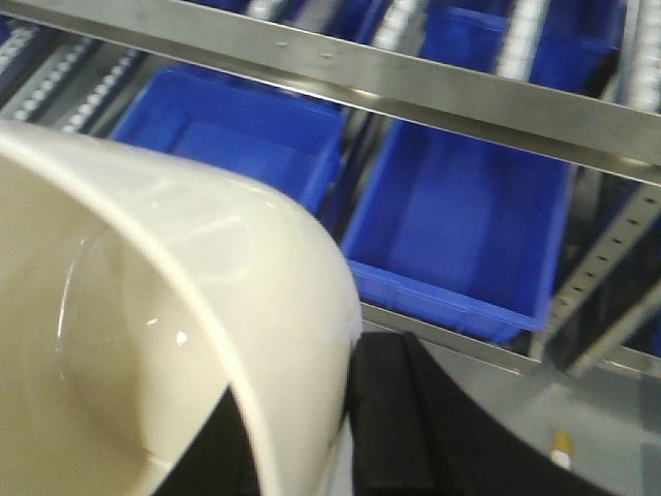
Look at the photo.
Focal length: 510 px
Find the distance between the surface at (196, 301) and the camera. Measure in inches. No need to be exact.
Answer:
3 in
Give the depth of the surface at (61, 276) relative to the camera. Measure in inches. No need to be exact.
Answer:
6 in
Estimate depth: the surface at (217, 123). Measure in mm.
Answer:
1169 mm
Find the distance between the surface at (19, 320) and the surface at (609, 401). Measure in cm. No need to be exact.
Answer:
113 cm
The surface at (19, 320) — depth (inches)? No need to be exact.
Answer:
6 in
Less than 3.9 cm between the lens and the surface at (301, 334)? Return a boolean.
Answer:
False
